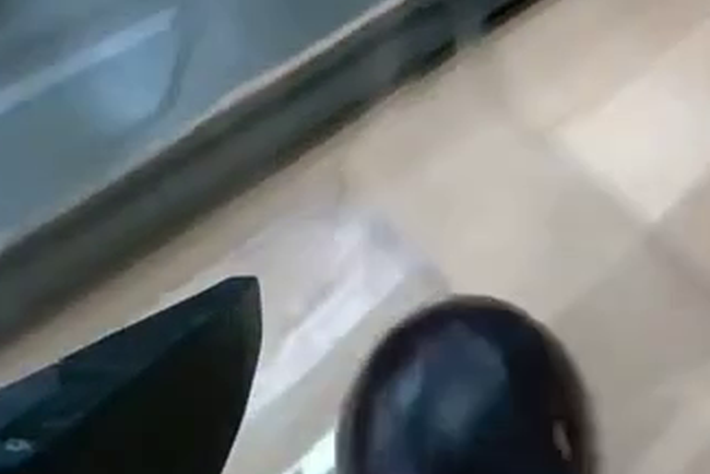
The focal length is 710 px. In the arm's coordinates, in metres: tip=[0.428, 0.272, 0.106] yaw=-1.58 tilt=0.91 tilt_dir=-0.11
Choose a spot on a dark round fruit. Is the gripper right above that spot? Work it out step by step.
Dark round fruit: pixel (466, 437)
Where the gripper would land: (462, 399)
Error right in the image ~ 0.001 m
Error up in the image ~ -0.008 m
Image right, in the arm's axes = (cos(yaw), sin(yaw)) = (cos(-1.58), sin(-1.58)) = (-0.009, -1.000)
Image up, in the arm's axes = (-sin(yaw), cos(yaw)) = (1.000, -0.009)
Move = error right * image right + error up * image up = 0.001 * (-0.009, -1.000) + (-0.008) * (1.000, -0.009) = (-0.008, -0.001) m
Goal = tip + move = (0.428, 0.272) + (-0.008, -0.001) = (0.420, 0.271) m
Length of the move = sqrt((-0.008)**2 + (-0.001)**2) = 0.008 m
Lined up (within 0.02 m)? 0.008 < 0.02, so yes
